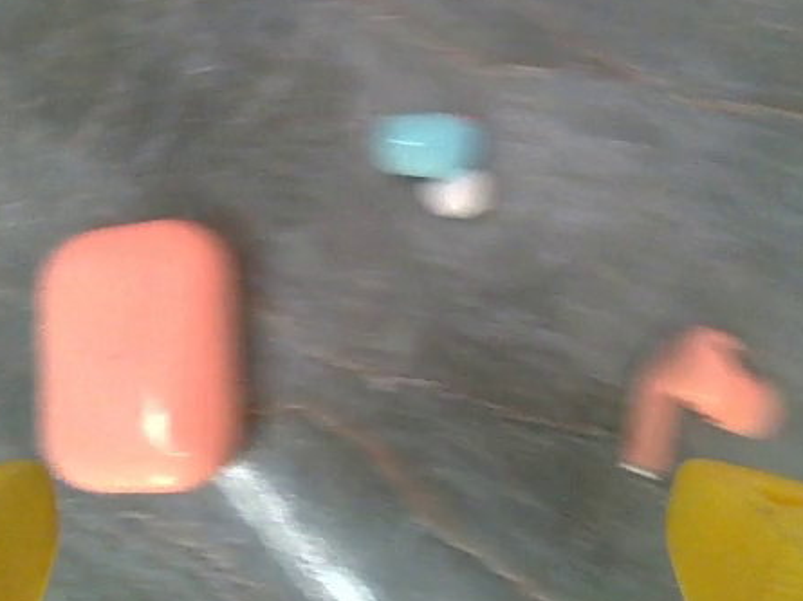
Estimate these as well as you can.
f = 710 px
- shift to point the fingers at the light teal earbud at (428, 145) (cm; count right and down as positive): [1.4, -2.2]
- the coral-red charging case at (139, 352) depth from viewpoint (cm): 15.2
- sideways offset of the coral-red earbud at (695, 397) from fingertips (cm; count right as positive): 6.5
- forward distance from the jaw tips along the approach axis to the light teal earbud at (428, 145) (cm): 7.5
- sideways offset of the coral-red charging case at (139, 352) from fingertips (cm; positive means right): -4.8
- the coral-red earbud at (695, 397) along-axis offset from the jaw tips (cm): 4.0
